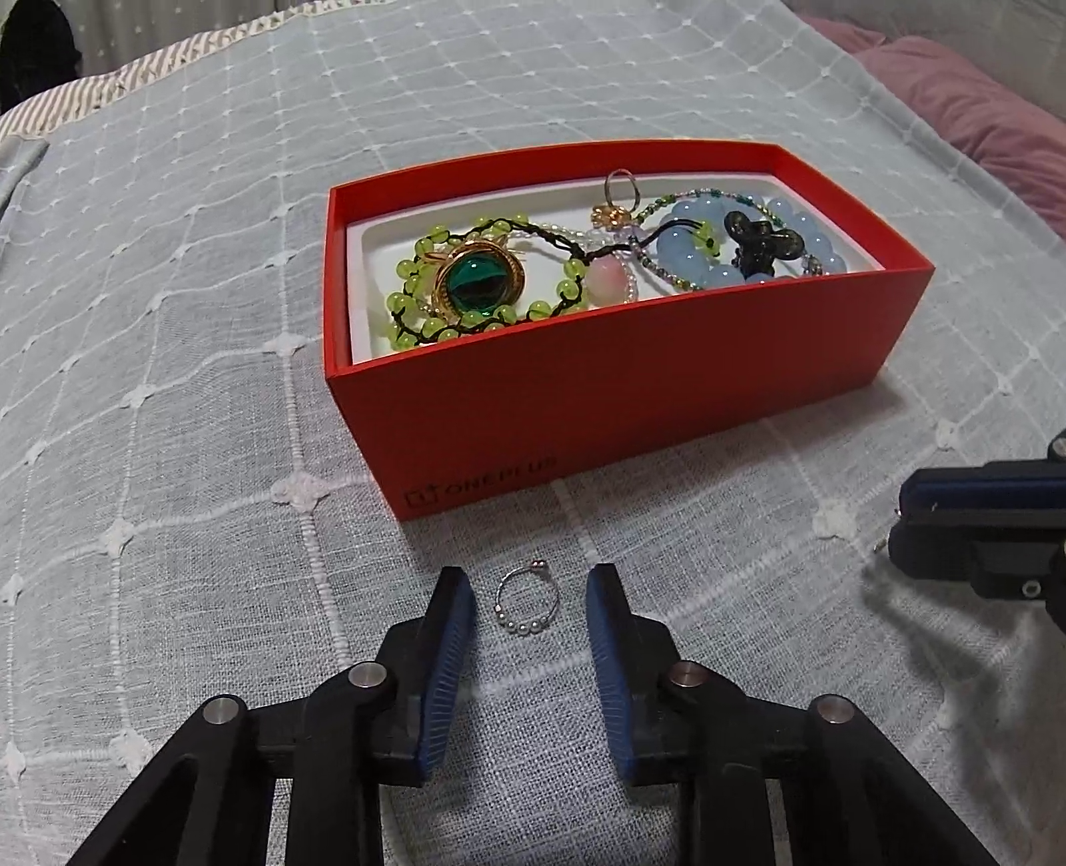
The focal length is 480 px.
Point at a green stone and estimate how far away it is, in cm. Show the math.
Pixel: (479, 281)
Opposite edges: (445, 280), (508, 285)
Span in pixels = √((508 - 445)² + (285 - 280)²) = 63 px
Actual span ≈ 1.5 cm
Depth = focal length × actual span / span in pixels = 480 × 1.5 / 63 = 11.4 cm
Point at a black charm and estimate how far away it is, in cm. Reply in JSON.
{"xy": [760, 242], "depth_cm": 11.8}
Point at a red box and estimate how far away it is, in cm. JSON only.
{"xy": [541, 401], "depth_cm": 10.2}
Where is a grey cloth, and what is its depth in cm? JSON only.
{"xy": [201, 536], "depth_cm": 11.4}
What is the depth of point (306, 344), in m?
0.157
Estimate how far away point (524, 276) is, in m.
0.115
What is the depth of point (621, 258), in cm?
12.5
